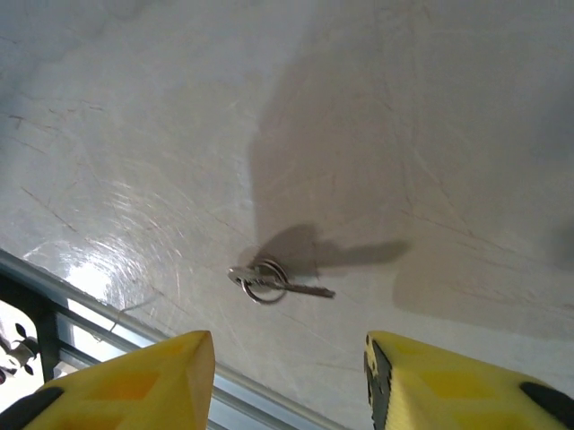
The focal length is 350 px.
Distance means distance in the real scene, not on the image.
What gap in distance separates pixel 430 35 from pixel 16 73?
11.4 centimetres

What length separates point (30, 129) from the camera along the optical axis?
0.113 metres

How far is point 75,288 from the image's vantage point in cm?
15.0

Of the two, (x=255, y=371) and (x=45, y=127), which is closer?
(x=45, y=127)

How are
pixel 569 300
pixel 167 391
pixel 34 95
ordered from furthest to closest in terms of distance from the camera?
pixel 34 95 > pixel 569 300 > pixel 167 391

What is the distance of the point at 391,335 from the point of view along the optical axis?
0.086 metres

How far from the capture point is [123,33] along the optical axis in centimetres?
8.7

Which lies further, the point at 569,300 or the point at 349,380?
the point at 349,380

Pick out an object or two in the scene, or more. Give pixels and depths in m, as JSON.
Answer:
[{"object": "key", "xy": [278, 282], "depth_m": 0.112}]

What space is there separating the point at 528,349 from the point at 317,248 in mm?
64

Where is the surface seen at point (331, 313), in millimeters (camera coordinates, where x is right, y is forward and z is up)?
(15, 111, -31)

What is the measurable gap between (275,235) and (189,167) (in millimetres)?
31

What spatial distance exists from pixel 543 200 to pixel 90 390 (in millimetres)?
100

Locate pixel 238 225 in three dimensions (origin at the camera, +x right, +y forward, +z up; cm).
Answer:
(-1.3, 10.6, -0.3)

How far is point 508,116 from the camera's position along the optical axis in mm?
71

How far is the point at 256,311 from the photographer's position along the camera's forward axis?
0.121m

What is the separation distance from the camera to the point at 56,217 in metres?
0.131

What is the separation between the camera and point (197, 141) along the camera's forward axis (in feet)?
0.315
